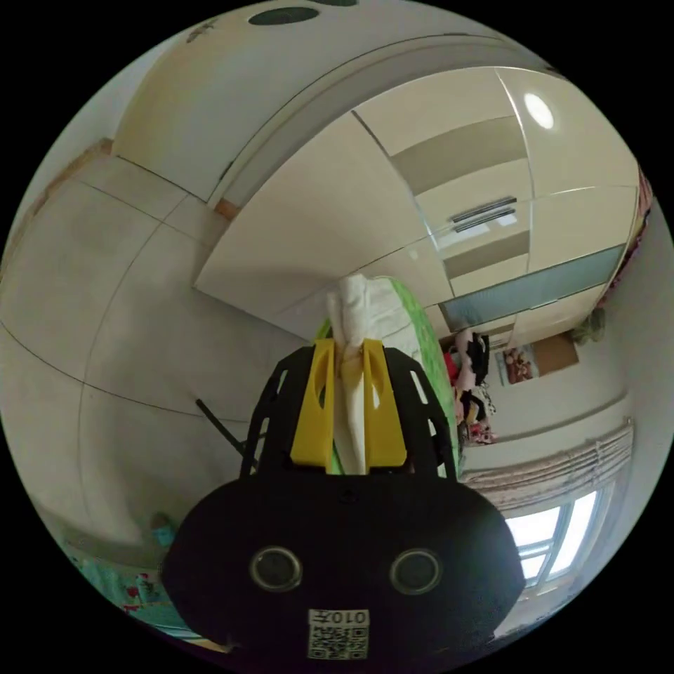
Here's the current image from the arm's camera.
Identify the one closer to the camera: the spot at [488, 402] or the spot at [253, 324]. Answer: the spot at [253, 324]
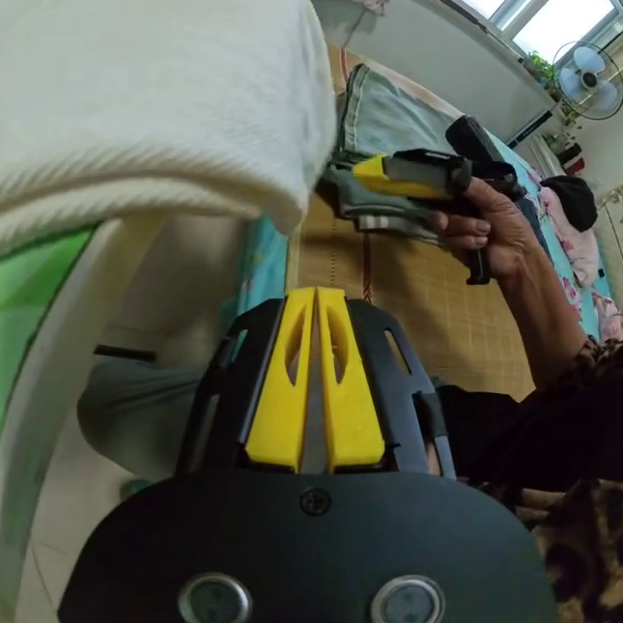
Identify the one closer to the camera: the spot at [365, 267] or the spot at [343, 128]. Answer: the spot at [343, 128]
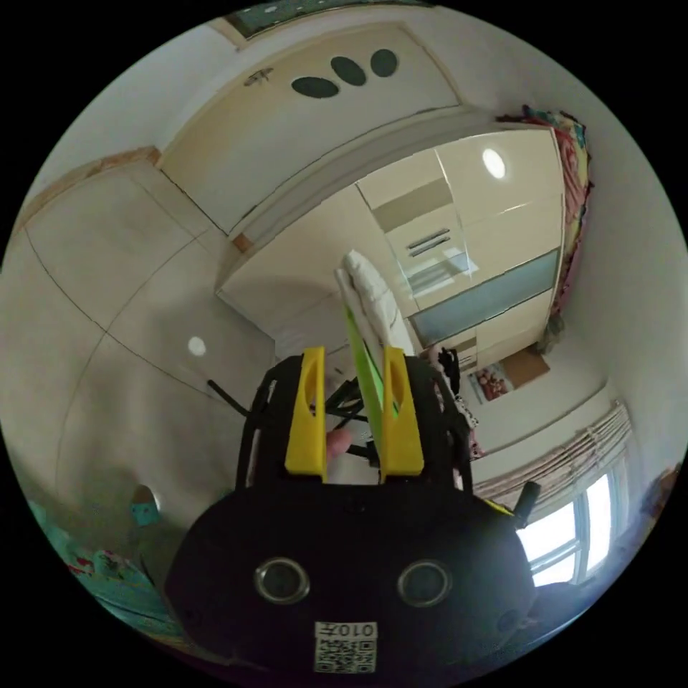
Identify the one closer to the camera: the spot at [524, 355] or the spot at [377, 188]. Answer: the spot at [377, 188]
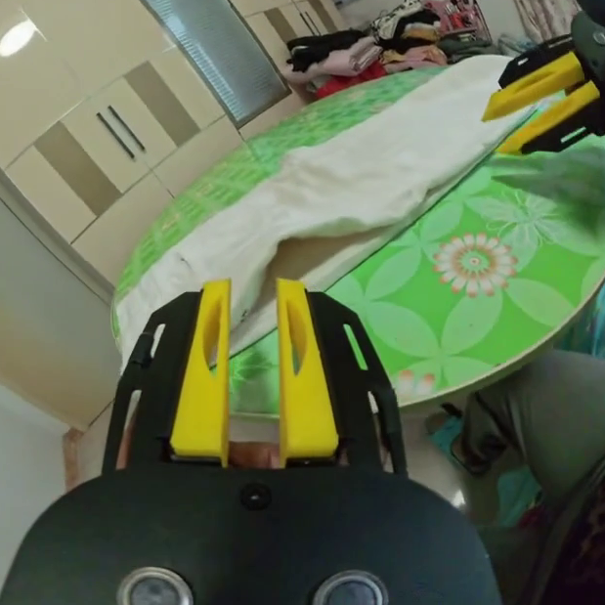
Identify the one closer to the camera: the spot at [65, 279] or the spot at [438, 486]. Answer: the spot at [438, 486]
